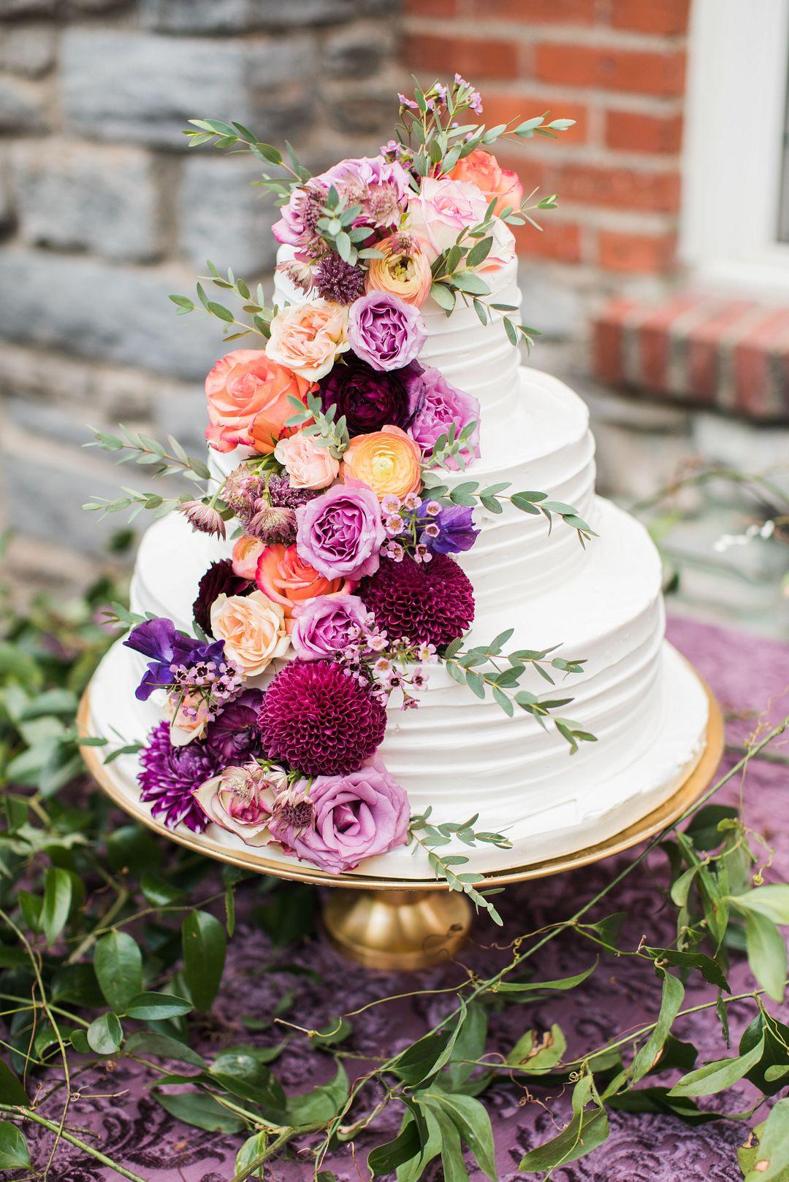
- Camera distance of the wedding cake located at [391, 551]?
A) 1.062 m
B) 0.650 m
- A
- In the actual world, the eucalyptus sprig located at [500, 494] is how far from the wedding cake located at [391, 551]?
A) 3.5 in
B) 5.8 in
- A
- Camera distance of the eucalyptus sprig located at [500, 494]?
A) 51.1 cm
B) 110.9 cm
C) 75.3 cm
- B
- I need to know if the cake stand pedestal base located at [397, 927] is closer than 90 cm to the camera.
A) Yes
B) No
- B
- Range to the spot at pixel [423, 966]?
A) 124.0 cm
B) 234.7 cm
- A
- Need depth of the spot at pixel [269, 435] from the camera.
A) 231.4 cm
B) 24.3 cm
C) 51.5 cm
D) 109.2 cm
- D
